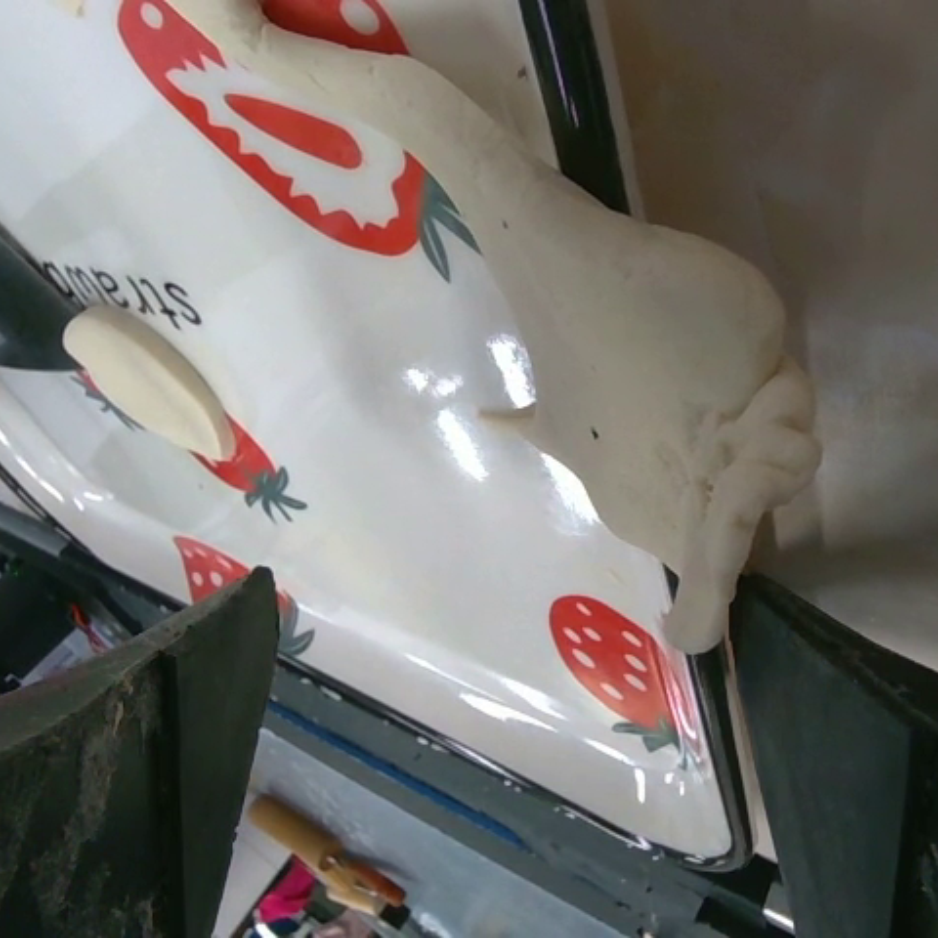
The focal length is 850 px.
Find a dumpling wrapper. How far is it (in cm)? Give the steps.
Position in the image: (151, 378)
Edges: (77, 317), (230, 454)
Size in the image = √((230 - 77)² + (454 - 317)²) = 205 px
True size ≈ 5.2 cm
Depth = focal length × true size / size in the image = 850 × 5.2 / 205 = 21.6 cm
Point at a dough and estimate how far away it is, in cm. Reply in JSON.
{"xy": [636, 372], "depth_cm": 9.5}
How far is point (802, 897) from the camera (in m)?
0.11
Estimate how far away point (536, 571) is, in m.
0.18
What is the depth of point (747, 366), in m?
0.09
